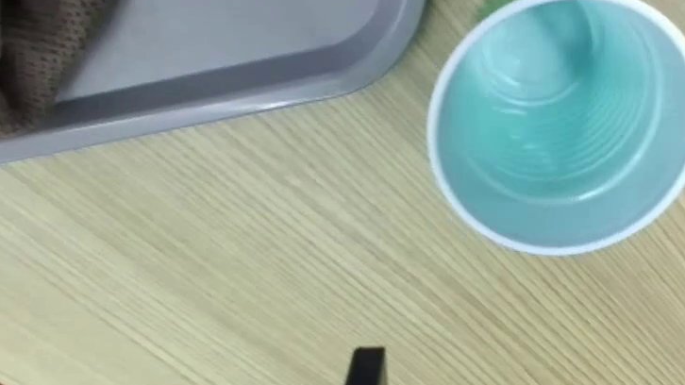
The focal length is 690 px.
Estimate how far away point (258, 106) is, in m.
0.329
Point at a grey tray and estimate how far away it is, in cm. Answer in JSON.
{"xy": [237, 38], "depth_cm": 32.5}
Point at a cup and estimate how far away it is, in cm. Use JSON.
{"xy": [569, 106], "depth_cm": 32.5}
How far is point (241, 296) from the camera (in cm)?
41.3
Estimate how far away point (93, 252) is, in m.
0.397
